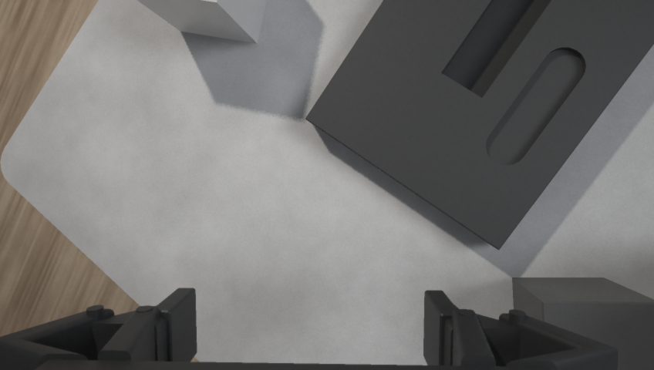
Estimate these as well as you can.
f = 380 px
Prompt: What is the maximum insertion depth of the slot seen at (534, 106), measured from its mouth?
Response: 0.3 cm

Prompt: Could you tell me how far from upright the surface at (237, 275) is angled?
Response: 90 degrees

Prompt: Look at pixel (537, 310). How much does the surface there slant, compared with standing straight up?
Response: 0 degrees

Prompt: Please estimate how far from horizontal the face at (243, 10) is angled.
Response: 90 degrees

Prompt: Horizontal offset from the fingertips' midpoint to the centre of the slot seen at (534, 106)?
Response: 12.7 cm

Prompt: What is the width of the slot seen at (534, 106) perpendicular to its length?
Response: 1.8 cm

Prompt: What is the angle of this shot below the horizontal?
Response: 79 degrees

